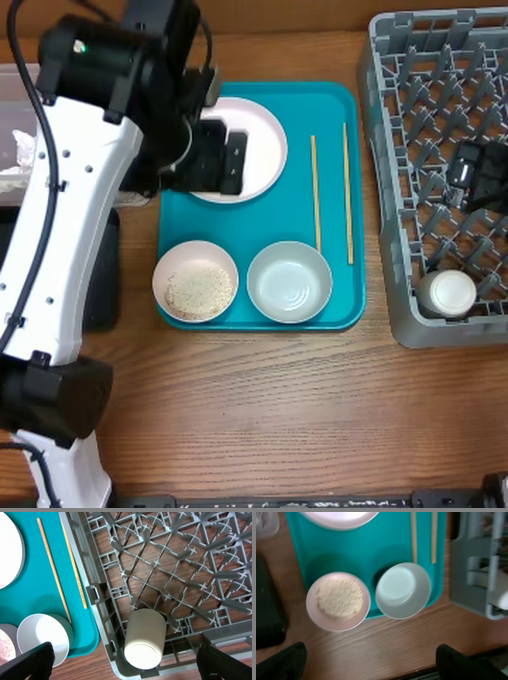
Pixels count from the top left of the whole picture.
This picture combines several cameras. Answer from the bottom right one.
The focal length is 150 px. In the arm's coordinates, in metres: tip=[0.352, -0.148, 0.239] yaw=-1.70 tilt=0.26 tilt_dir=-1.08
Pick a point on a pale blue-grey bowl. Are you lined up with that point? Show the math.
Pale blue-grey bowl: pixel (403, 590)
Where the gripper would land: (348, 580)
Error right in the image ≈ 0.128 m
Error up in the image ≈ -0.031 m
Image right, in the arm's axes = (cos(yaw), sin(yaw)) = (cos(-1.70), sin(-1.70)) = (-0.129, -0.992)
Image up, in the arm's axes = (-sin(yaw), cos(yaw)) = (0.992, -0.129)
Move = error right × image right + error up × image up = 0.128 × (-0.129, -0.992) + (-0.031) × (0.992, -0.129) = (-0.047, -0.123) m
New position = tip + move = (0.352, -0.148) + (-0.047, -0.123) = (0.305, -0.271) m
Distance to move = √((-0.047)² + (-0.123)²) = 0.132 m
Lined up (within 0.02 m)? 0.132 ≥ 0.02, so no
